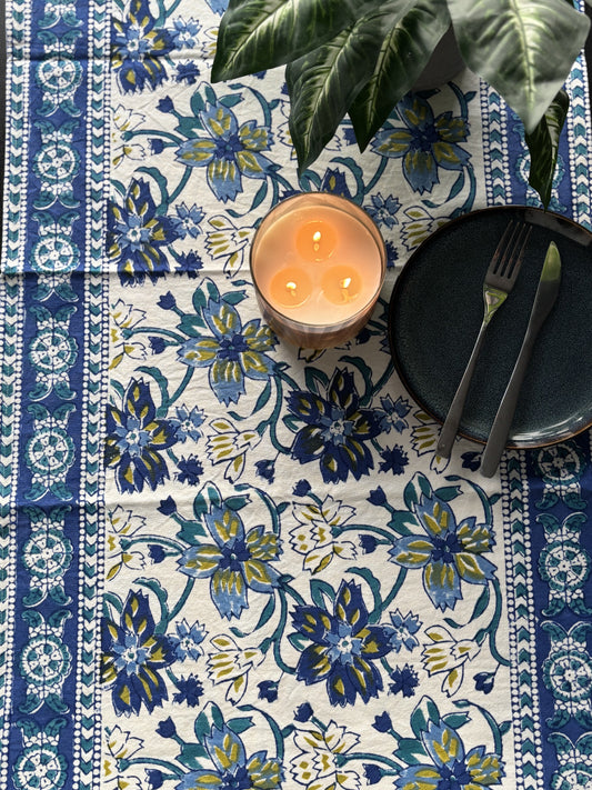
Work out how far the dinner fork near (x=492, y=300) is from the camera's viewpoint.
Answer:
about 43.1 inches
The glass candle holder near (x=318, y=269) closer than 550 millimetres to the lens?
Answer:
nope
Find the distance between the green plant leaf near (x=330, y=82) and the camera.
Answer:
about 37.1 inches
